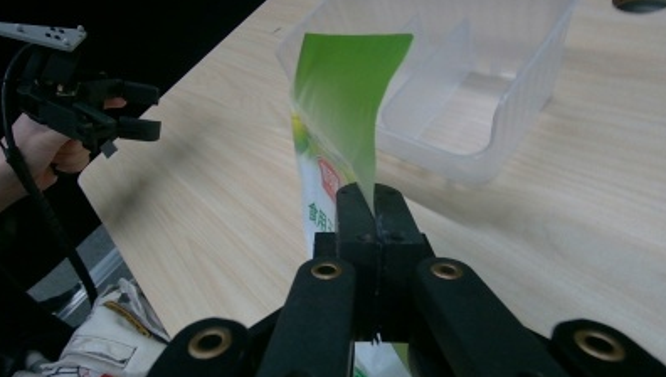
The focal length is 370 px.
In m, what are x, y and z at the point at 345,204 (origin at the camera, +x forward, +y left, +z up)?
(0.100, -0.003, -0.004)

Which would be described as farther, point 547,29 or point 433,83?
point 433,83

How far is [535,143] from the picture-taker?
0.976 ft

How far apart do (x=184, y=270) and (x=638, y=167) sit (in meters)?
0.397

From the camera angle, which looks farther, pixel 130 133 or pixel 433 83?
pixel 130 133

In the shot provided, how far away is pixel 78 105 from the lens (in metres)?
0.363

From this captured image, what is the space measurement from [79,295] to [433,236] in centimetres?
145.2

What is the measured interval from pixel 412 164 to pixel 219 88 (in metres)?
0.353

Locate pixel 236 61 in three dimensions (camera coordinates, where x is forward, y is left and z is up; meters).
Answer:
(0.578, 0.153, 0.201)

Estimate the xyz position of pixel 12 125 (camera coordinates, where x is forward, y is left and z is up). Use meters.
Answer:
(0.369, 0.325, 0.064)

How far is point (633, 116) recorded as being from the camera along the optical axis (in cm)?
27.9

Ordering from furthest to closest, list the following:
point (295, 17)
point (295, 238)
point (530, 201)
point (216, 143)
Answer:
point (295, 17)
point (216, 143)
point (295, 238)
point (530, 201)

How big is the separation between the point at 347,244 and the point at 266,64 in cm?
50.4

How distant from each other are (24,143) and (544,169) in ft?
1.612

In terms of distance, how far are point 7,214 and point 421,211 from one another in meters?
0.452

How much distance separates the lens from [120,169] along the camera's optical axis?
1.738 ft

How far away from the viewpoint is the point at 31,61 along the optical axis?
35.0 cm

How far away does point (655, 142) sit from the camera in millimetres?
262

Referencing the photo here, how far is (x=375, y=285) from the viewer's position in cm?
8.1

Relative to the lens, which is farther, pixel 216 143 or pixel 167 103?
pixel 167 103

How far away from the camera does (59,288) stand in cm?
132.2

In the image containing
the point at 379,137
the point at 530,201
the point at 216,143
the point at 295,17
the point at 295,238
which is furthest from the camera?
the point at 295,17

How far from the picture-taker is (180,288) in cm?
35.8
